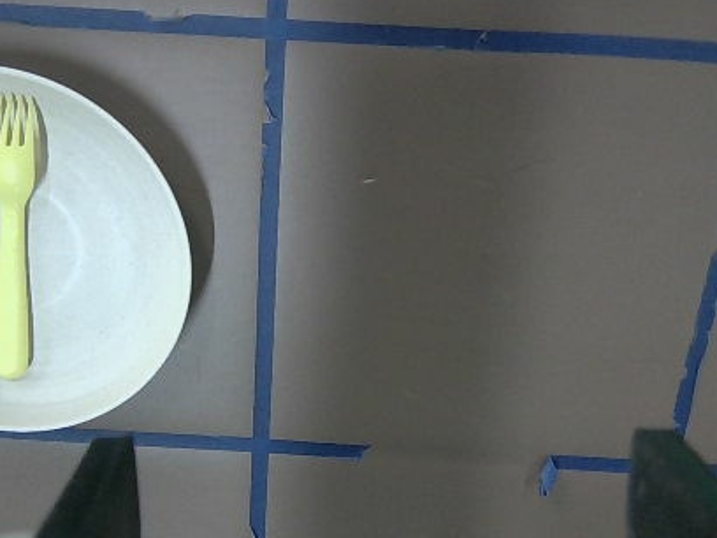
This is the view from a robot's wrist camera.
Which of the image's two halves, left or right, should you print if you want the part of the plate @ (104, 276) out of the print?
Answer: right
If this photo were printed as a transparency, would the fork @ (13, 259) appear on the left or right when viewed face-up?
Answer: left
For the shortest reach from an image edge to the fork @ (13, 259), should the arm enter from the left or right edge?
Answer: left
